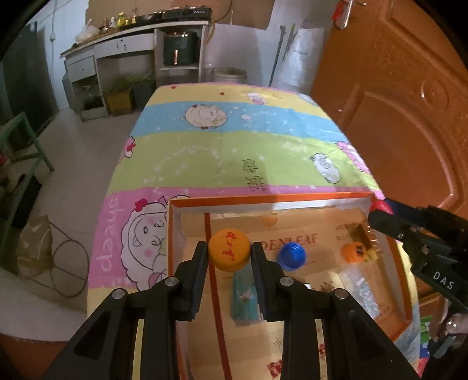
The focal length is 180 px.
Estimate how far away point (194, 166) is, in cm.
25.1
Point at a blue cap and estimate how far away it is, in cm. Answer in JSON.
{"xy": [291, 256], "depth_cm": 17.4}
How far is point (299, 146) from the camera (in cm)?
30.9
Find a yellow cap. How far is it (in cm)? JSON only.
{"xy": [230, 245], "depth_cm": 11.8}
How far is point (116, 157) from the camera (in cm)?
97.2
